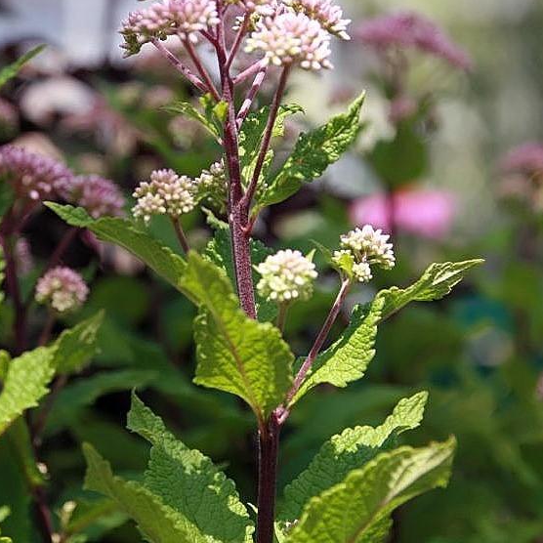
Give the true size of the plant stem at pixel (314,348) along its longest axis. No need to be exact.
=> That's around 5 cm.
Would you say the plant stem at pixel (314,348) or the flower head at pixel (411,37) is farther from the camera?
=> The flower head lies farther out.
